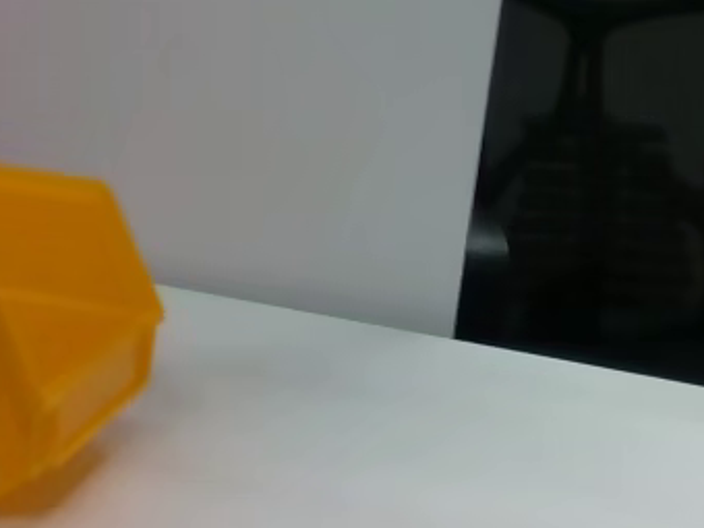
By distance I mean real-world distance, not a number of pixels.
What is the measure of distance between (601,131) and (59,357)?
136.6 cm

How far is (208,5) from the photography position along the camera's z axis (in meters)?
0.845

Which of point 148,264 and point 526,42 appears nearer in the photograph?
point 148,264

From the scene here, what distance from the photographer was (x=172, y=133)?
2.849 ft

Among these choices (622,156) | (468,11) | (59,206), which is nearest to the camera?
(59,206)

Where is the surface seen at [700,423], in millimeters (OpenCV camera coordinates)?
(200, 91, 726)

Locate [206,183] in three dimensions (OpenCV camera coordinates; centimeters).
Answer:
(-10.1, -5.6, 87.3)

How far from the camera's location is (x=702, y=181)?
1841 millimetres

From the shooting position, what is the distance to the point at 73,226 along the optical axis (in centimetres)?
59.5

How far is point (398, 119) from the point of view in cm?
84.4

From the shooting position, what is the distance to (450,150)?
84.4 centimetres

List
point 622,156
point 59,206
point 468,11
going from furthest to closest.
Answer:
point 622,156 > point 468,11 > point 59,206

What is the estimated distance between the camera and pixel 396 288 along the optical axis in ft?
2.854

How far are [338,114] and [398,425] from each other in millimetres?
262

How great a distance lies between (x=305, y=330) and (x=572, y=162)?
1123 millimetres

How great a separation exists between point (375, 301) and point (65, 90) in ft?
0.850

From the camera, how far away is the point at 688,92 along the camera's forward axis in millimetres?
1829

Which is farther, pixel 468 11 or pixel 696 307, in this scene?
pixel 696 307

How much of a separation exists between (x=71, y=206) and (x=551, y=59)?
1.353m

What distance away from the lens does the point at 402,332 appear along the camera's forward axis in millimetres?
827

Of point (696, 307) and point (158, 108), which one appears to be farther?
point (696, 307)

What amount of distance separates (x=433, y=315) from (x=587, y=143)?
1.046 meters

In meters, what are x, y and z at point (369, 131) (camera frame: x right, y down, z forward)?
(0.012, -0.090, 0.849)
